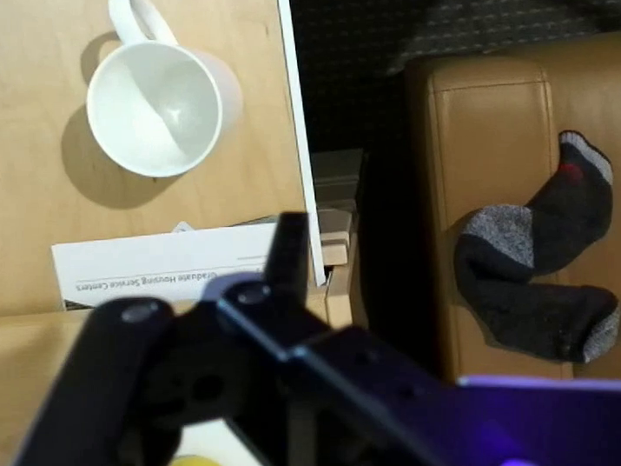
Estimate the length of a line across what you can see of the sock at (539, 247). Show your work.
Actual size ≈ 11.6 cm
Endpoints: (455, 252), (588, 245)
Size in pixels = √((588 − 455)² + (252 − 245)²) = 133 px
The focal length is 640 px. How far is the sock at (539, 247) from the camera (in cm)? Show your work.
Distance = focal length × actual size / size in pixels = 640 × 11.6 / 133 = 55.8 cm
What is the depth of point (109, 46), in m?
0.53
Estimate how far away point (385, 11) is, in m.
1.20
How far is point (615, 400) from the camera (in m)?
0.09
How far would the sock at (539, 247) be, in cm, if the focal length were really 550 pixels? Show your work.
Distance = focal length × actual size / size in pixels = 550 × 11.6 / 133 = 48.0 cm
